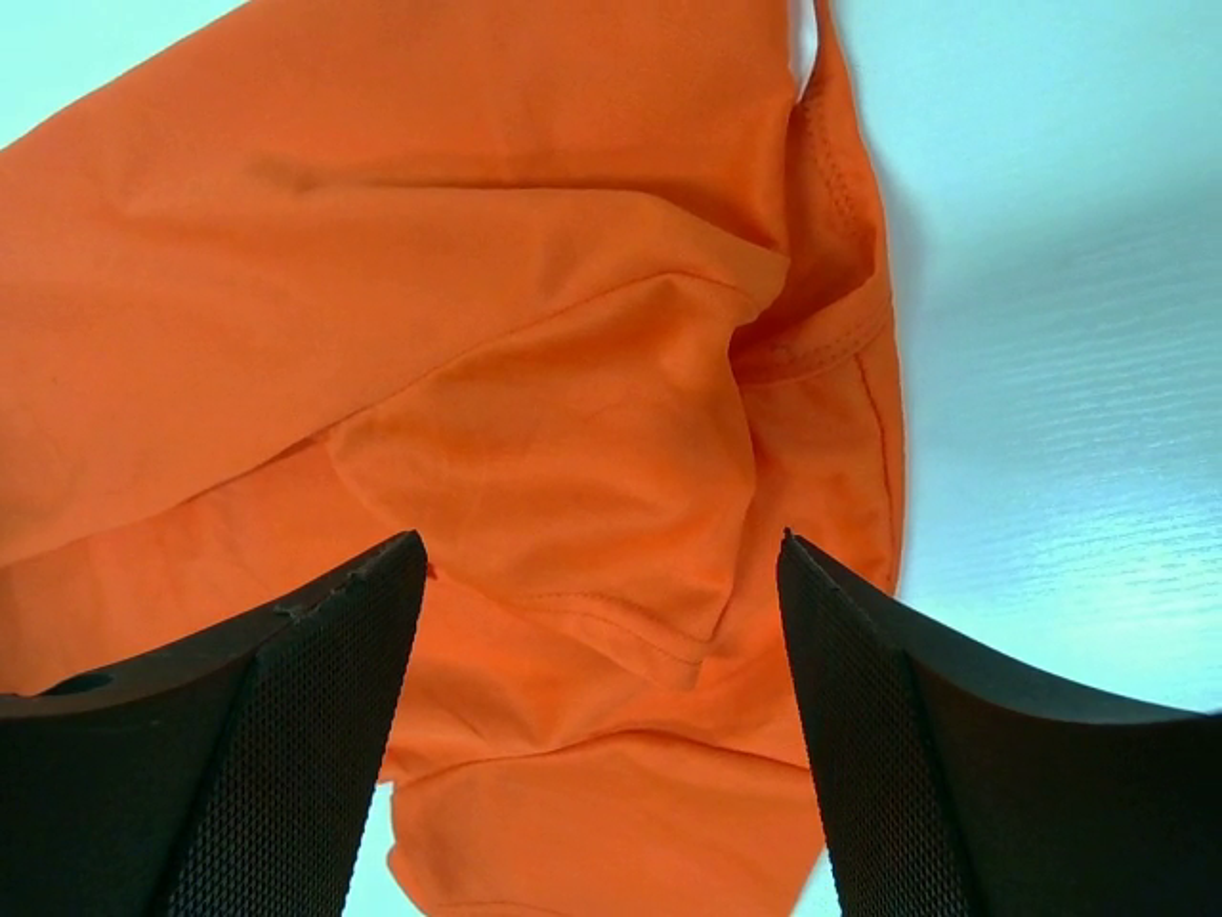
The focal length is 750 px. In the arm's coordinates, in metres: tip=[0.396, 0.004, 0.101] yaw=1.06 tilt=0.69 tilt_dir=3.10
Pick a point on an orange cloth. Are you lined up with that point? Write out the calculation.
Orange cloth: at (516, 281)
Going straight down, the gripper lands at: (699, 457)
Offset right in the picture ≈ -0.058 m
Offset up in the picture ≈ 0.048 m
Picture right, in the arm's axes = (cos(yaw), sin(yaw)) = (cos(1.06), sin(1.06)) = (0.489, 0.872)
Picture up, in the arm's axes = (-sin(yaw), cos(yaw)) = (-0.872, 0.489)
Move = offset right × picture right + offset up × picture up = -0.058 × (0.489, 0.872) + 0.048 × (-0.872, 0.489) = (-0.070, -0.027) m
Goal = tip + move = (0.396, 0.004) + (-0.070, -0.027) = (0.326, -0.023) m
Length of the move = √((-0.070)² + (-0.027)²) = 0.075 m
Lined up (within 0.02 m)? 0.075 ≥ 0.02, so no
